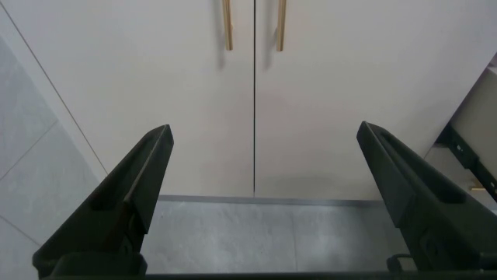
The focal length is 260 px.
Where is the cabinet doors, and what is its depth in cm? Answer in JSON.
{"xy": [334, 92], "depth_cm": 48.0}
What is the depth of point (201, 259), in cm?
74.4
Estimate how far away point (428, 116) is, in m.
0.51
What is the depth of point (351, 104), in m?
0.50
